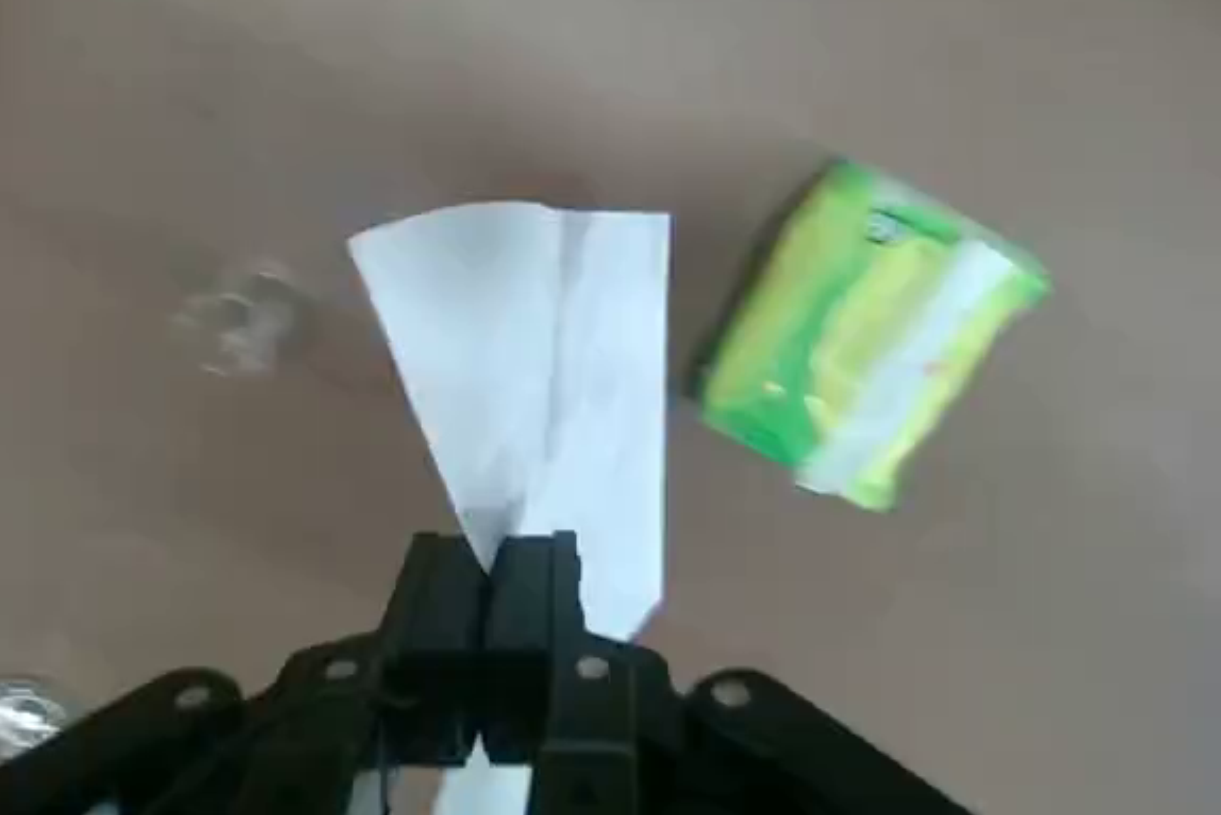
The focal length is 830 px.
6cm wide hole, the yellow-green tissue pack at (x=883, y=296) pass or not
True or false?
false

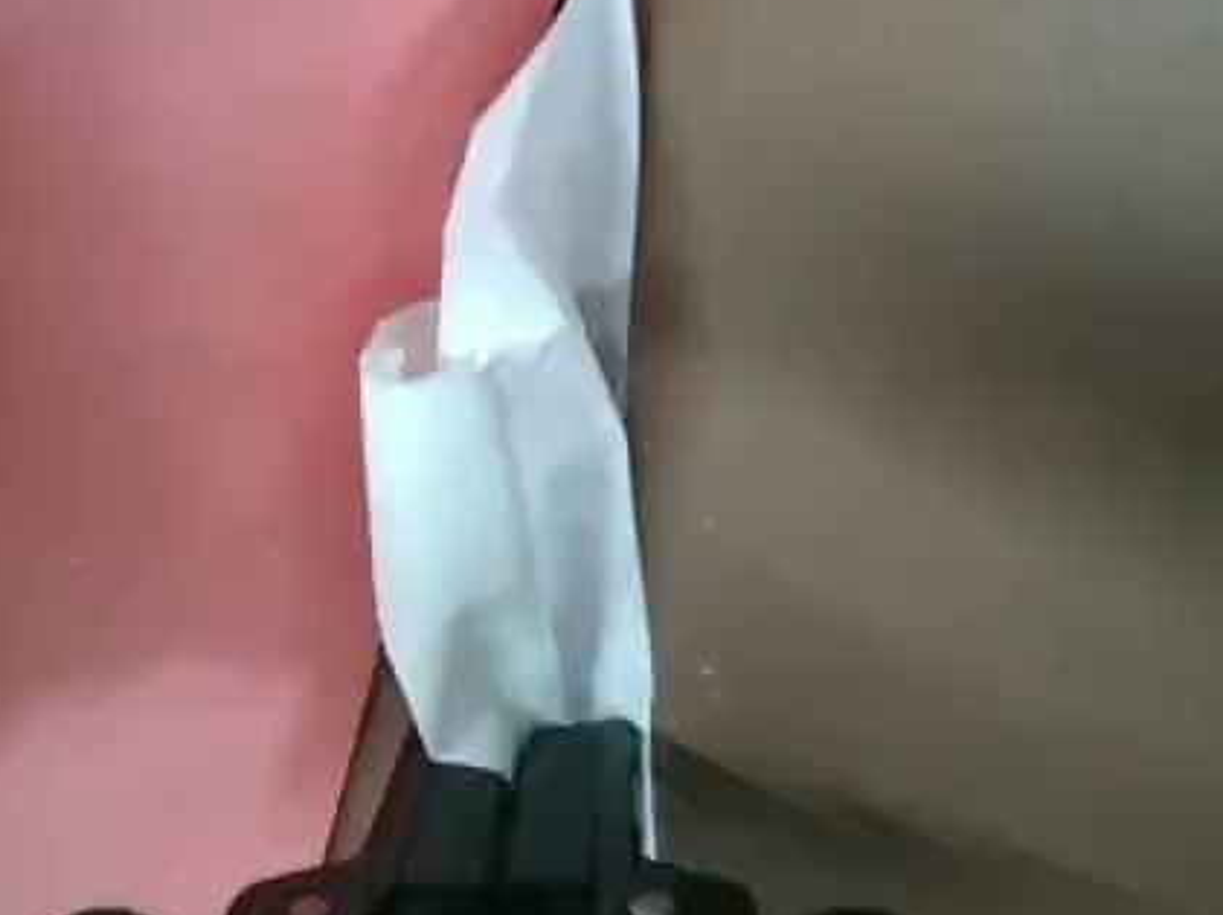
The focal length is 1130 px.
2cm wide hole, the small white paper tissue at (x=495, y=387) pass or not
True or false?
false

